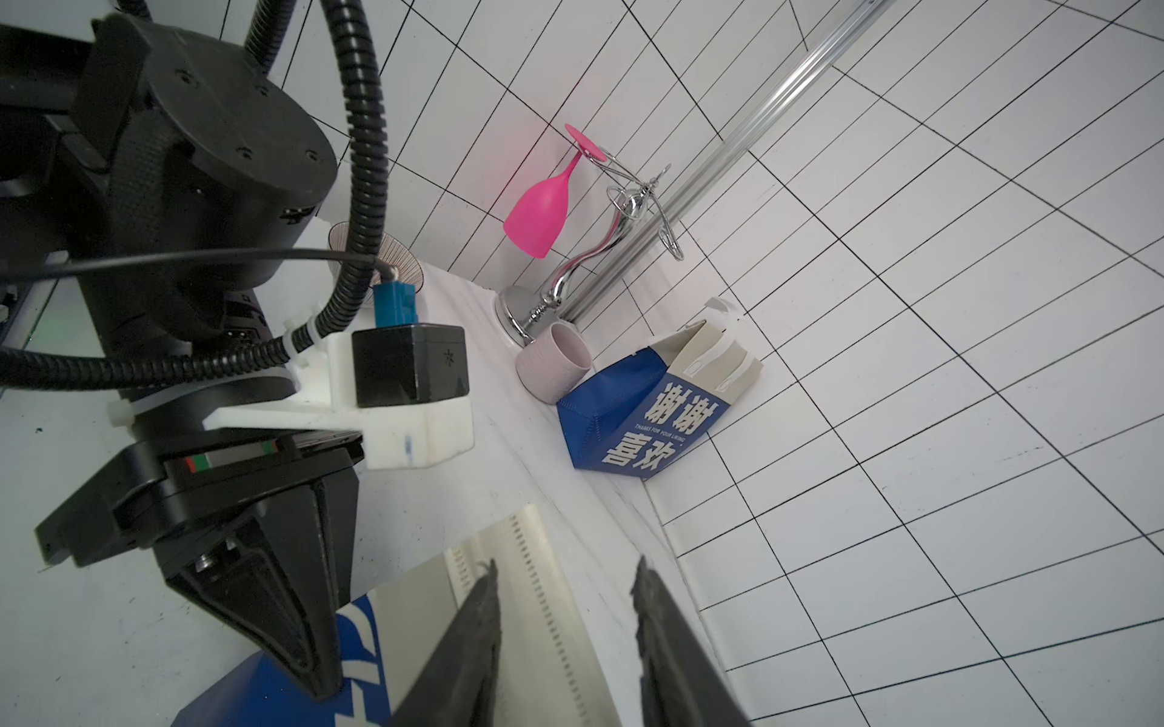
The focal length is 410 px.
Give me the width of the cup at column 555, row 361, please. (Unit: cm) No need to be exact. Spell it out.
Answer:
Twelve centimetres
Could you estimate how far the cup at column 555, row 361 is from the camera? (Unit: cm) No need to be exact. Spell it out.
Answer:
Sixty-two centimetres
